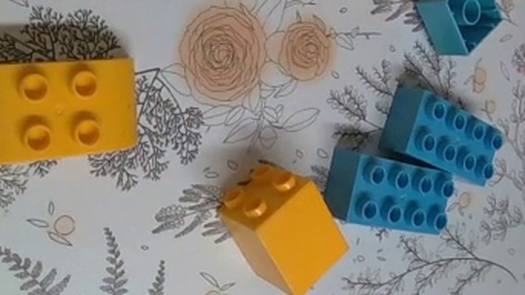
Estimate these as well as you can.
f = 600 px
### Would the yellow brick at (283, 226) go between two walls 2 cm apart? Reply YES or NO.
NO

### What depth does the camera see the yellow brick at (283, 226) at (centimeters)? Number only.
23.2

